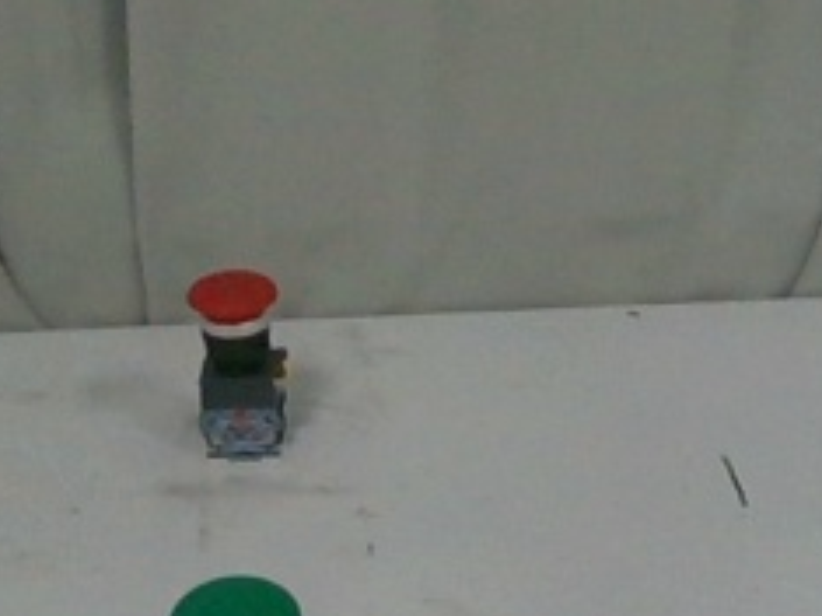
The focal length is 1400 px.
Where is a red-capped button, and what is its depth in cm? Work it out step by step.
Location: (232, 299)
Endpoints: (187, 299), (274, 299)
Apparent size = 274 - 187 = 87 px
True size ≈ 3.7 cm
Depth = focal length · true size / apparent size = 1400 · 3.7 / 87 = 59.5 cm
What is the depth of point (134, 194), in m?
0.67
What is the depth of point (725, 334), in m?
0.70
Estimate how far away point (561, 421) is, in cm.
63.1
